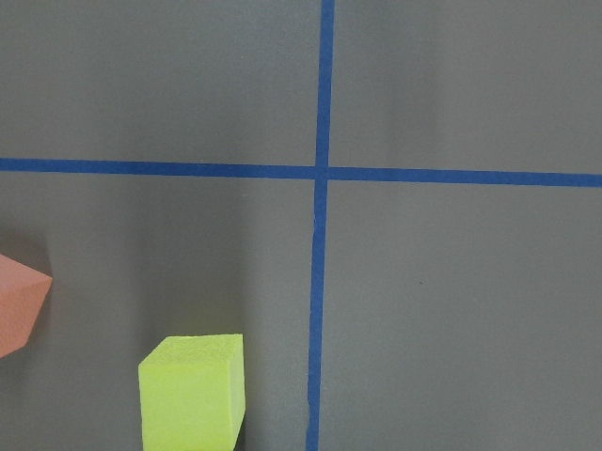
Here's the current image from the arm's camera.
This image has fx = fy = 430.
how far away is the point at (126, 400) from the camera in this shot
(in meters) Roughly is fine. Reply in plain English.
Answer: The point at (126, 400) sits 0.35 m from the camera.
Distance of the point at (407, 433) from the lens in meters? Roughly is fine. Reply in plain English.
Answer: Judging by eye, the point at (407, 433) is 0.35 m from the camera.
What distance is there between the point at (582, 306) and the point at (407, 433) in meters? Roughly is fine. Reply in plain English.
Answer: The Euclidean distance from the point at (582, 306) to the point at (407, 433) measures 0.17 m.
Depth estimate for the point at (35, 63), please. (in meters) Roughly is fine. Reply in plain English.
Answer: The point at (35, 63) is at a depth of 0.33 m.
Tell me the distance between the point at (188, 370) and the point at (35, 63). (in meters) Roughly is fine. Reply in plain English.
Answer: From the point at (188, 370) to the point at (35, 63) it is 0.26 m.
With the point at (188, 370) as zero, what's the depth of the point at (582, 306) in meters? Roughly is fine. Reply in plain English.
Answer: Taking the point at (188, 370) as the reference, the point at (582, 306) is farther away by 0.06 m.
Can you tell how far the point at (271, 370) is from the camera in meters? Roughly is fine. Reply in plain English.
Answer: The point at (271, 370) has a depth from the camera of 0.35 m.
